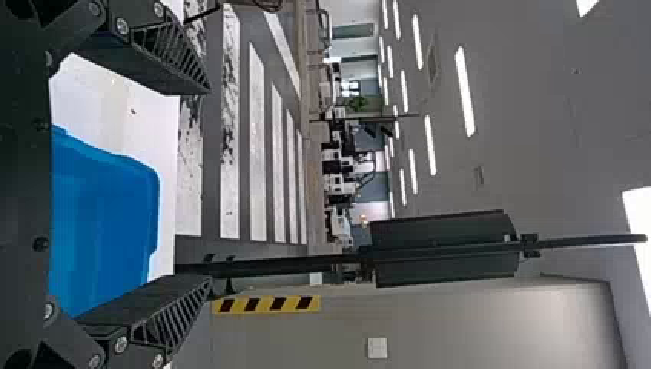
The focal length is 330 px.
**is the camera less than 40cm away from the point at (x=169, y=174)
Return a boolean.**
false

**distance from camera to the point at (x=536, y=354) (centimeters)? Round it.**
It's about 207cm away.

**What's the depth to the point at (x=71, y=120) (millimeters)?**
Its depth is about 435mm.

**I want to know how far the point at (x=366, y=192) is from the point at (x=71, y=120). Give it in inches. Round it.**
Just about 255in.

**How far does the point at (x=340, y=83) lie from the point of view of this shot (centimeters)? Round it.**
It's roughly 677cm from the lens.

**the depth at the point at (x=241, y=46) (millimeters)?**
It's 3547mm away.

